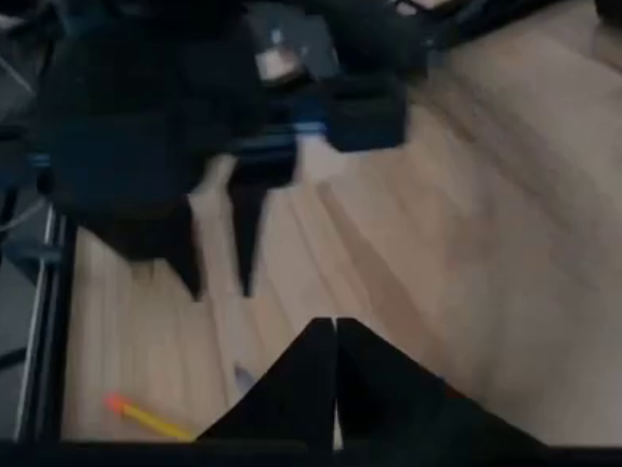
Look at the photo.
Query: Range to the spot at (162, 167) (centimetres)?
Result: around 15.1 centimetres
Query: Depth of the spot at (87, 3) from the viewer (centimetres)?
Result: around 17.1 centimetres
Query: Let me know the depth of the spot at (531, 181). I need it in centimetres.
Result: around 40.1 centimetres
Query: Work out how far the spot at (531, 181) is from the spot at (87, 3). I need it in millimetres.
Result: around 336 millimetres
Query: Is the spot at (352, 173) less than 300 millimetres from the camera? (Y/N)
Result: N
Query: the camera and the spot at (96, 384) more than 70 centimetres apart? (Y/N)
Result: N
